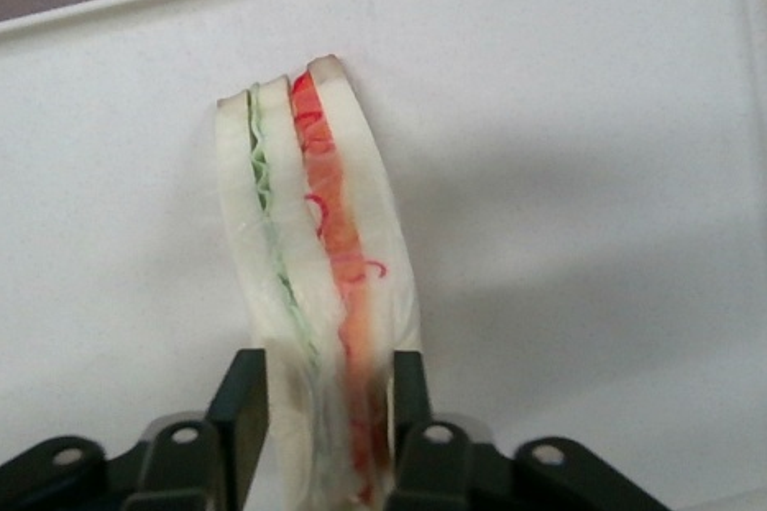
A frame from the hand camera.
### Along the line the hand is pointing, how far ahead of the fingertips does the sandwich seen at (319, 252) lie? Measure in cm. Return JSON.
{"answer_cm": 2.2}

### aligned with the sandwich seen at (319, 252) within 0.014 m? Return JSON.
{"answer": false}

